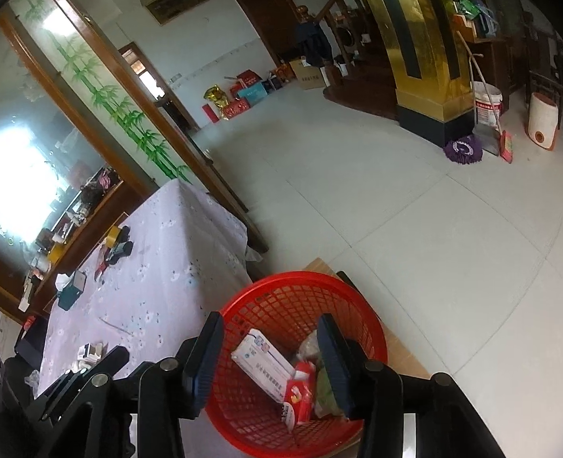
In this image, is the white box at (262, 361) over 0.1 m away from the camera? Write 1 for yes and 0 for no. 1
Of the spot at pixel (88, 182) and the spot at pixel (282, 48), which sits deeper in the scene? spot at pixel (282, 48)
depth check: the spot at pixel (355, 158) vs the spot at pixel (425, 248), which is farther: spot at pixel (355, 158)
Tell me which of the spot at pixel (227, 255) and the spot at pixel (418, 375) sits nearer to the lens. spot at pixel (418, 375)
